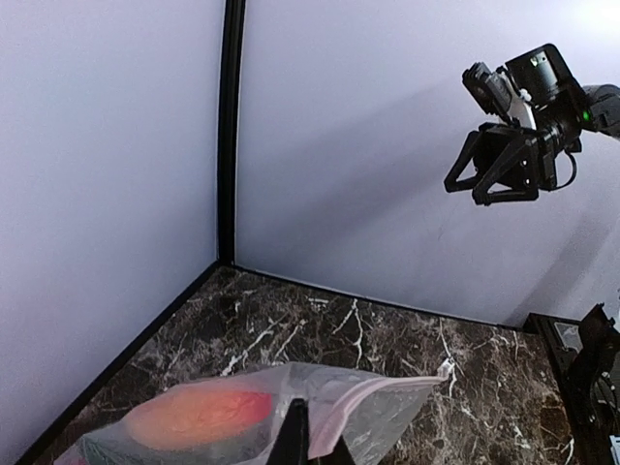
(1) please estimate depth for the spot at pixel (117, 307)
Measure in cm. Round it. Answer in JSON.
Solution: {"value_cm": 44}
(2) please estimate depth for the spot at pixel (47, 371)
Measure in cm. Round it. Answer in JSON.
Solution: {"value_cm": 31}
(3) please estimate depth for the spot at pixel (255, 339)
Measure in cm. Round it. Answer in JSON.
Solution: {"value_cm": 52}
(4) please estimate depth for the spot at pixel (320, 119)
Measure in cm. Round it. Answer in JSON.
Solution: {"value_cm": 60}
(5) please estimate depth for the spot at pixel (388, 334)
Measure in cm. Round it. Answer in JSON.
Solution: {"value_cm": 55}
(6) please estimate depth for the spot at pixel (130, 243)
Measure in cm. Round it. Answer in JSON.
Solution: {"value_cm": 46}
